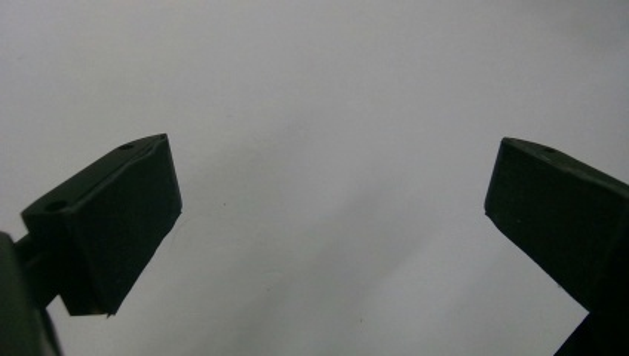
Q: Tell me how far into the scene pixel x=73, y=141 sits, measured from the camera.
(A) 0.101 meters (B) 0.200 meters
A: B
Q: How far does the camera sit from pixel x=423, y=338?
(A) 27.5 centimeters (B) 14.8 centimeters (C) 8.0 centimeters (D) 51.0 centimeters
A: B
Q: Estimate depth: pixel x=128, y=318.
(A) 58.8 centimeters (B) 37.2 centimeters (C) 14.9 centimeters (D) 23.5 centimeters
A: C
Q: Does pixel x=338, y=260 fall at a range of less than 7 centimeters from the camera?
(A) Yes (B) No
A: B
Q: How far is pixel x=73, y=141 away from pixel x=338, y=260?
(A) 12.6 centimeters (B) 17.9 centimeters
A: B
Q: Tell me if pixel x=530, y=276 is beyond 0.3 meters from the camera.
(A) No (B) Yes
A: A
